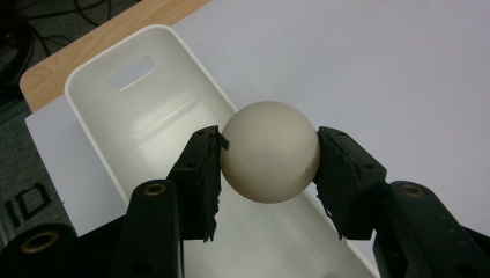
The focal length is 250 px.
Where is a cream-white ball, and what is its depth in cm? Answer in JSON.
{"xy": [269, 160], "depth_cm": 8.9}
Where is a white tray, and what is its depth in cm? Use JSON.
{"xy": [145, 95], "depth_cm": 25.8}
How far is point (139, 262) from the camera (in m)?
0.049
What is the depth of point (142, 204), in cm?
6.5
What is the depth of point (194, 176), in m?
0.074
